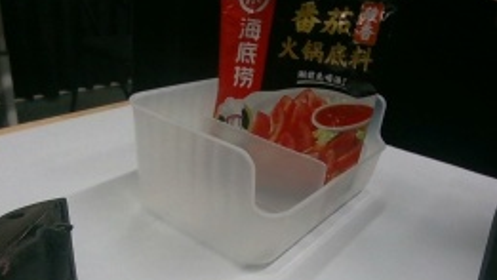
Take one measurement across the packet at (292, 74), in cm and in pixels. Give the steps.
True span ≈ 13.1 cm
Endpoints: (219, 71), (371, 78)
Span in pixels = √((371 - 219)² + (78 - 71)²) = 152 px
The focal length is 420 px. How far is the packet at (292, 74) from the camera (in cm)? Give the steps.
Depth = focal length × true span / span in pixels = 420 × 13.1 / 152 = 36.2 cm
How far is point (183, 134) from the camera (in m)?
0.27
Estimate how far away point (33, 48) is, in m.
2.25
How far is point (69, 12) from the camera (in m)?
2.31
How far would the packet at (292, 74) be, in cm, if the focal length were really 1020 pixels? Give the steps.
Depth = focal length × true span / span in pixels = 1020 × 13.1 / 152 = 87.9 cm
